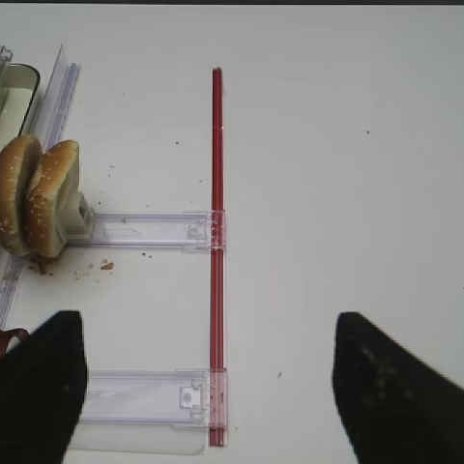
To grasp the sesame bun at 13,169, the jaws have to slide left.
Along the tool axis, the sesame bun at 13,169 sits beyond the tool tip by 21.5 cm.
